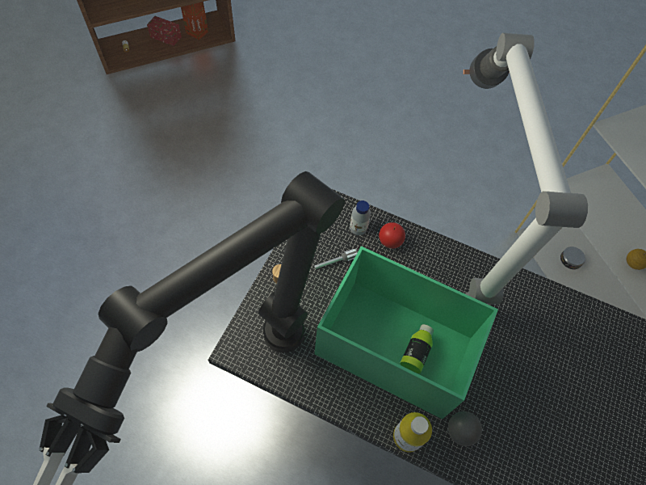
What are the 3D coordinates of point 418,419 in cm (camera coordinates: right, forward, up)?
(17.8, 102.2, -32.9)

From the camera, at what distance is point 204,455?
5.657 ft

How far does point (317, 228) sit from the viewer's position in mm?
834

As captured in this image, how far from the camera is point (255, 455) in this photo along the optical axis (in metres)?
1.73

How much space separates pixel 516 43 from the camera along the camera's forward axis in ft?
3.49

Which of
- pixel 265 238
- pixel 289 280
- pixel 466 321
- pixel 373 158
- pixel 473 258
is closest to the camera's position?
pixel 265 238

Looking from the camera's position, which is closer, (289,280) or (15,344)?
(289,280)

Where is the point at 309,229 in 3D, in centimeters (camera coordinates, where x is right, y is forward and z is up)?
(-2.1, 86.9, 2.0)

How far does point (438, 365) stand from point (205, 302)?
1026 mm

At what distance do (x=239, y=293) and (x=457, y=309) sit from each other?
102.5 cm

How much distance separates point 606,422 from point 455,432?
34.6cm

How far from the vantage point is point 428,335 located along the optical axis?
3.897ft

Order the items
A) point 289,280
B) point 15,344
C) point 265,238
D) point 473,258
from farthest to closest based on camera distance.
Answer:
point 15,344 → point 473,258 → point 289,280 → point 265,238

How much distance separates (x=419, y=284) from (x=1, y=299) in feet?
5.12

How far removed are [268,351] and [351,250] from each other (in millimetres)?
308

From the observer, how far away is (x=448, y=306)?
1162mm

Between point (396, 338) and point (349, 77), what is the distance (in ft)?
5.37

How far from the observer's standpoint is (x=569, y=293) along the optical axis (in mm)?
1301

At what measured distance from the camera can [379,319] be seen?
1.24 metres

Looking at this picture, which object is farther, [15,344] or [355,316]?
[15,344]

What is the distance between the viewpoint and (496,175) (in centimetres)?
230.3

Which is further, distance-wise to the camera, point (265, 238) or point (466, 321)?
point (466, 321)

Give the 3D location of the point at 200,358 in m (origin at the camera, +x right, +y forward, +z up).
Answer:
(-0.417, 1.872, -0.395)
